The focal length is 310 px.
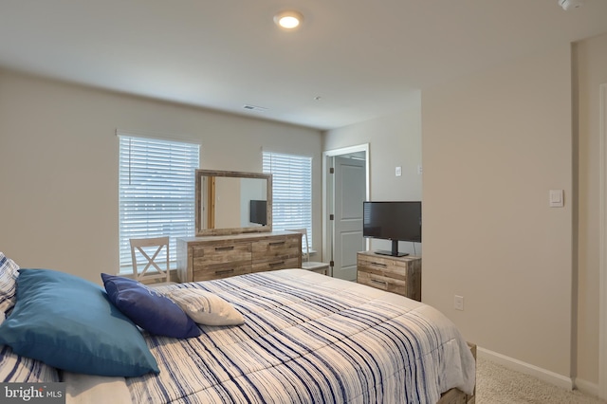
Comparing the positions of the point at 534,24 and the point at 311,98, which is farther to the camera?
the point at 311,98

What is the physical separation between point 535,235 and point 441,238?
784 millimetres

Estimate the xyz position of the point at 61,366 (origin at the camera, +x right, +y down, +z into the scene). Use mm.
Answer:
(-757, 514, 968)

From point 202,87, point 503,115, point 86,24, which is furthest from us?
point 202,87

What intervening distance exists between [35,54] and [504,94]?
3.90m

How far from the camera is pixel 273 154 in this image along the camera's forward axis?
4.71 m

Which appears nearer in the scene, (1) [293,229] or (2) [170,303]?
(2) [170,303]

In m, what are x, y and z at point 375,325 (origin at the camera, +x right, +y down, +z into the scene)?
(0.35, 0.60, 1.50)

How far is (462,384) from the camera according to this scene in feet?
5.43

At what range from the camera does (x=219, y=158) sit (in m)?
4.16

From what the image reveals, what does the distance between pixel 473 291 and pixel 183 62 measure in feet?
10.8

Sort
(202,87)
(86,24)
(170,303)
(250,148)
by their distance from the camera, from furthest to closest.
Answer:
(250,148), (202,87), (86,24), (170,303)

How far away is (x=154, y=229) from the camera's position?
372 cm

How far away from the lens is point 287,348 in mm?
1294

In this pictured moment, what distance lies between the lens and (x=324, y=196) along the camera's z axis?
522cm

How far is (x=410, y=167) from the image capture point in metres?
3.97

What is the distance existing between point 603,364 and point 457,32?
8.34 ft

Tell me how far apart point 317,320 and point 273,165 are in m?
3.38

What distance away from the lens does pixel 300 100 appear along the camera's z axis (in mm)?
3625

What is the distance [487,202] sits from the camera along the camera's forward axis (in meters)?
2.77

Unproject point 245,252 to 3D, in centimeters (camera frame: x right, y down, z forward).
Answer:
(-71, 62, 379)

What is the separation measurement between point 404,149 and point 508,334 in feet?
7.65
